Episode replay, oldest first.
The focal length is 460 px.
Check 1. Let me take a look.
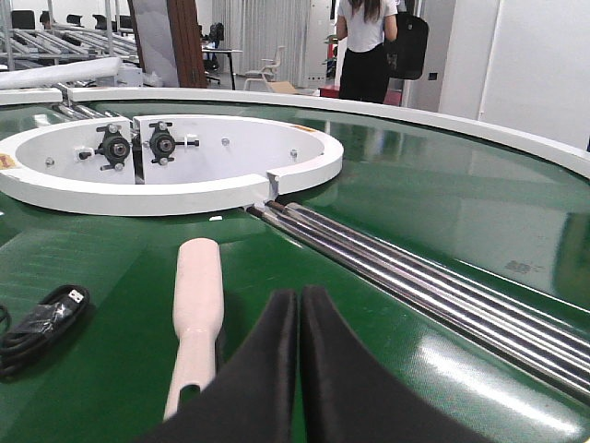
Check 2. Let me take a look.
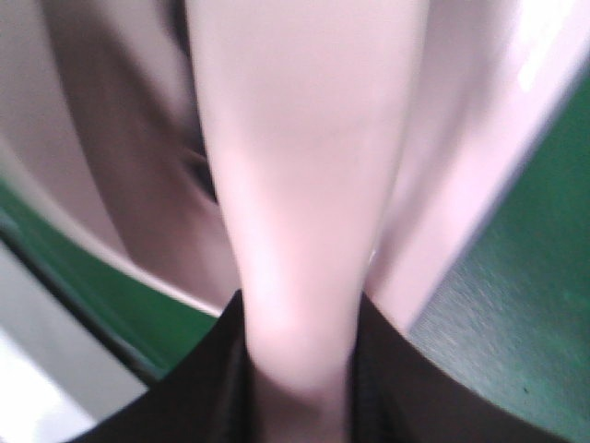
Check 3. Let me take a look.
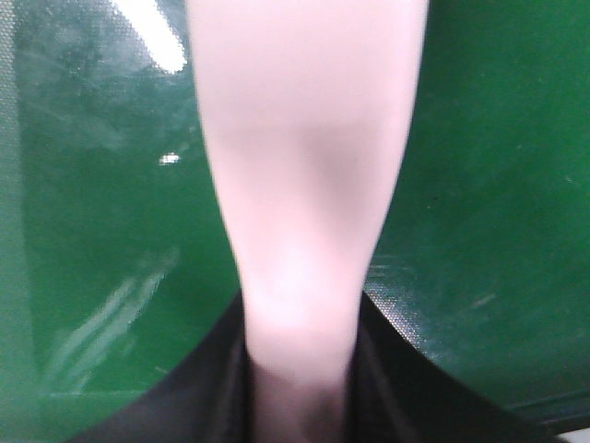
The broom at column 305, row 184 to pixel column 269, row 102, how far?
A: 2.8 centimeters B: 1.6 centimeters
B
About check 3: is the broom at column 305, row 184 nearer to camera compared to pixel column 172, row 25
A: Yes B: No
A
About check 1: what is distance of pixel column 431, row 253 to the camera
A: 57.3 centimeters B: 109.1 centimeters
A
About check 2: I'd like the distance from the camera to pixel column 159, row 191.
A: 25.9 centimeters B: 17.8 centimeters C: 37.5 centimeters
B
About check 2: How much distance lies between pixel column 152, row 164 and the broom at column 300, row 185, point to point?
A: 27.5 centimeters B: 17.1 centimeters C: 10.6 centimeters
C
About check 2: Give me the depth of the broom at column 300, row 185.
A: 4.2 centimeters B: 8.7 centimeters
B
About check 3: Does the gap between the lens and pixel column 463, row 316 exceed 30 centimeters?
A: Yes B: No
B
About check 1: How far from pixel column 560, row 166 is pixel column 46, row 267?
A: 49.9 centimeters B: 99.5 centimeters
B
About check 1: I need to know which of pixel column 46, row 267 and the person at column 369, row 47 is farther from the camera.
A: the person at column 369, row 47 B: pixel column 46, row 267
A
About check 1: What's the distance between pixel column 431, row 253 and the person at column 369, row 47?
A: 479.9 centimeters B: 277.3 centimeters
B
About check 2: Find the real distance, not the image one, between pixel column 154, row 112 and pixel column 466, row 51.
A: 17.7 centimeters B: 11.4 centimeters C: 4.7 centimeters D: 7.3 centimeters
B
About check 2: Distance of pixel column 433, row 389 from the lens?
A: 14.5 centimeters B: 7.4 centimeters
B
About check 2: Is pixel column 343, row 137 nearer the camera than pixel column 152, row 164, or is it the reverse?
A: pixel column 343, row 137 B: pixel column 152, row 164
A
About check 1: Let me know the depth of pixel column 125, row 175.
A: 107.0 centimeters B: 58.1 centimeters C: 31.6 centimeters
A
